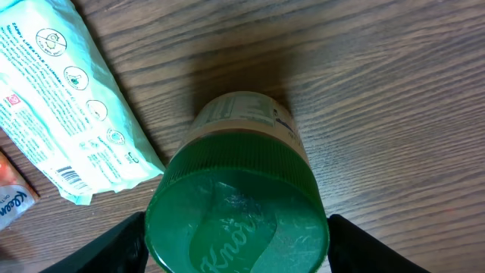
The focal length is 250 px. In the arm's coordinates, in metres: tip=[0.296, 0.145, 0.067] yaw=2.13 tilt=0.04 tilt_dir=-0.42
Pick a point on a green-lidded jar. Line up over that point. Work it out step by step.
Green-lidded jar: pixel (236, 219)
Going straight down, the gripper lands at: (239, 225)
Gap right in the image ≈ -0.001 m
Gap up in the image ≈ 0.012 m
Image right, in the arm's axes = (cos(yaw), sin(yaw)) = (cos(2.13), sin(2.13)) = (-0.531, 0.848)
Image up, in the arm's axes = (-sin(yaw), cos(yaw)) = (-0.848, -0.531)
Move = gap right * image right + gap up * image up = -0.001 * (-0.531, 0.848) + 0.012 * (-0.848, -0.531) = (-0.010, -0.007) m
New position = tip + move = (0.296, 0.145) + (-0.010, -0.007) = (0.286, 0.138) m
Length of the move = sqrt((-0.010)^2 + (-0.007)^2) = 0.012 m
Lined up before the move (within 0.02 m)? 0.012 < 0.02, so yes
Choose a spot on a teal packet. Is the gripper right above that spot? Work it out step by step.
Teal packet: pixel (68, 121)
Going straight down, the gripper lands at: (239, 225)
Gap right in the image ≈ -0.101 m
Gap up in the image ≈ 0.018 m
Image right, in the arm's axes = (cos(yaw), sin(yaw)) = (cos(2.13), sin(2.13)) = (-0.531, 0.848)
Image up, in the arm's axes = (-sin(yaw), cos(yaw)) = (-0.848, -0.531)
Move = gap right * image right + gap up * image up = -0.101 * (-0.531, 0.848) + 0.018 * (-0.848, -0.531) = (0.038, -0.095) m
New position = tip + move = (0.296, 0.145) + (0.038, -0.095) = (0.334, 0.050) m
Length of the move = sqrt(0.038^2 + (-0.095)^2) = 0.102 m
Lined up (within 0.02 m)? 0.102 >= 0.02, so no
